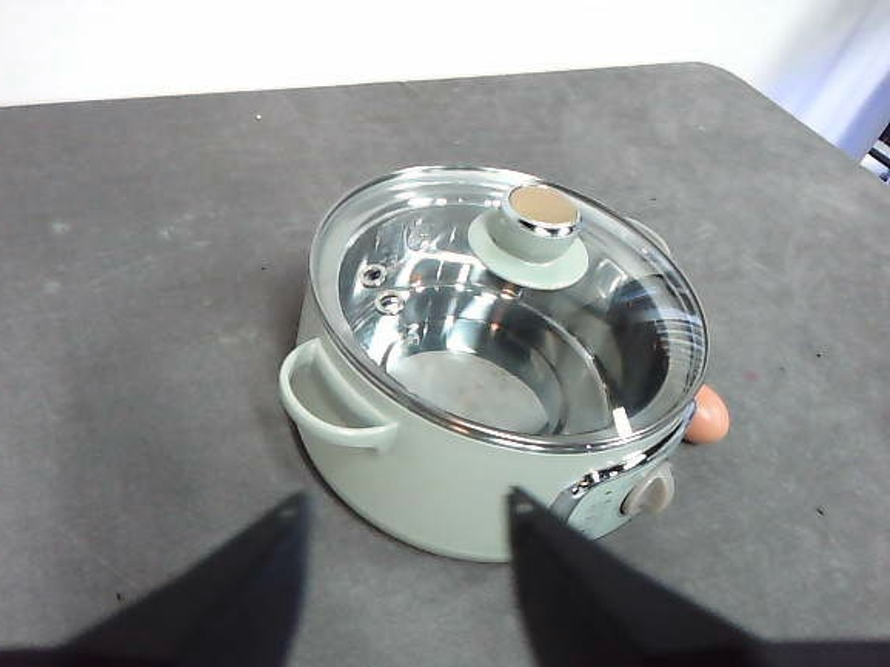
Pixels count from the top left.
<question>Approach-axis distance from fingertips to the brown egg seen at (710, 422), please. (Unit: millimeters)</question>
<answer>352 mm</answer>
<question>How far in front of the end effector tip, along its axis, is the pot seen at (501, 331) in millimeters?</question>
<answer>380 mm</answer>
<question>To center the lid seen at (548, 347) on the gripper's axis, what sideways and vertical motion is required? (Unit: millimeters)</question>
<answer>right: 102 mm; down: 91 mm</answer>
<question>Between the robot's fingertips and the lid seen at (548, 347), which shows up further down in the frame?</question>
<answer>the robot's fingertips</answer>
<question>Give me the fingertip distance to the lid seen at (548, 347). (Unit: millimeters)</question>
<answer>395 mm</answer>
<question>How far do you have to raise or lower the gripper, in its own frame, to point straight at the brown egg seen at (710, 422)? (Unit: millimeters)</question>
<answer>down: 144 mm</answer>
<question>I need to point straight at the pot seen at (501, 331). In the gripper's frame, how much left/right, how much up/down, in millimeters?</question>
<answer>right: 68 mm; down: 83 mm</answer>
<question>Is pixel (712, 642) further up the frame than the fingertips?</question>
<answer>no</answer>
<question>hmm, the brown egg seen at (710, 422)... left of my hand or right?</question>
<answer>right</answer>
